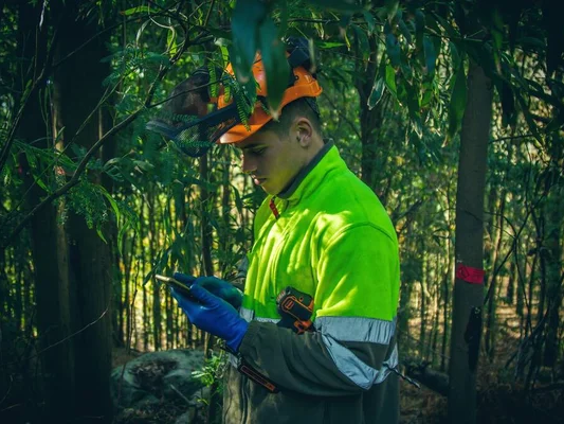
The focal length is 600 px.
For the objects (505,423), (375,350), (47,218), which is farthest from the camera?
(505,423)

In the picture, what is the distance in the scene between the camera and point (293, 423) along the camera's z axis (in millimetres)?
1840

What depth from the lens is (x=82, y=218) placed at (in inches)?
127

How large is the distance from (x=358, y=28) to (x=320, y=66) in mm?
1351

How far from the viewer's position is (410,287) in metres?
4.93

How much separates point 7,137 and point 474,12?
135 cm

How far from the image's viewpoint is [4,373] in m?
2.82

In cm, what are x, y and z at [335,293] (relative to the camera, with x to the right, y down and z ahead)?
(15, 23, 172)

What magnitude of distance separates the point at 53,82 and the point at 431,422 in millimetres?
3247

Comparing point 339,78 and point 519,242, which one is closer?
point 339,78

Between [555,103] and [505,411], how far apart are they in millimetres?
2905

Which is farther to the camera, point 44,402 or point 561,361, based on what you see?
point 561,361

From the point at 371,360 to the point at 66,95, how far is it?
2.22m

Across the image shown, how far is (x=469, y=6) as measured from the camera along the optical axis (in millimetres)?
1689

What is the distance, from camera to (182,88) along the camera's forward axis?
1898mm

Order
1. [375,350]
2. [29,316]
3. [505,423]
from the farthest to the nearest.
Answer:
[29,316] → [505,423] → [375,350]

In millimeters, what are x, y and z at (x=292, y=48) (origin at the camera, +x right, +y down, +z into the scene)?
(36, -565, 2073)

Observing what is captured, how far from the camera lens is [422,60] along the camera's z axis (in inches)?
64.2

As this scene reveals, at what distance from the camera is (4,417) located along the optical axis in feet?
10.8

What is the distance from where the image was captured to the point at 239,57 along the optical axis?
87 cm

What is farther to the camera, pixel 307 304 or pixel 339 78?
pixel 339 78

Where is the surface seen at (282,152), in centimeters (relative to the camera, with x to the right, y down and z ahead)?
(0, -20, 205)

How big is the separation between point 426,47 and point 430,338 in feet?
14.9
